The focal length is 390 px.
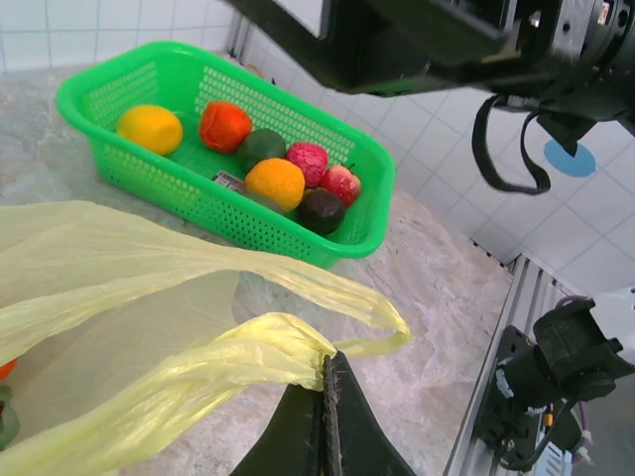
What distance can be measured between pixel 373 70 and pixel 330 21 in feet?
0.085

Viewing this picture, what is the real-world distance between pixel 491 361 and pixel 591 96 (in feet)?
1.397

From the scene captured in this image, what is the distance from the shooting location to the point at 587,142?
1.976ft

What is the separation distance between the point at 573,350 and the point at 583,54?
1.142ft

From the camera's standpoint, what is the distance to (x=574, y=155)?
2.026ft

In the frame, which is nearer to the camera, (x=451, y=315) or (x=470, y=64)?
(x=470, y=64)

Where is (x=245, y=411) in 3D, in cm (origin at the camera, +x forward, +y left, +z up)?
(34.9, 6.4, -15.4)

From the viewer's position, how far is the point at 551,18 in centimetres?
10.6

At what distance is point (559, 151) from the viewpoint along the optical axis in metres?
0.627

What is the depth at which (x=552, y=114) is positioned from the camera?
0.184 m

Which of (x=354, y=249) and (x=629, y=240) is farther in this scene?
(x=629, y=240)

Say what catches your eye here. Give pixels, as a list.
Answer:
- plastic bag (149, 288)

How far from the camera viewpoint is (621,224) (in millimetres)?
625

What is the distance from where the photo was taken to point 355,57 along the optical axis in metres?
0.161

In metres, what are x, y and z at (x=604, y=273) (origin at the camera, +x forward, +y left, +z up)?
(0.669, -0.502, -0.058)

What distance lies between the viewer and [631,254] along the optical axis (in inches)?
25.03

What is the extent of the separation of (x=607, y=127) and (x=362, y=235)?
444mm
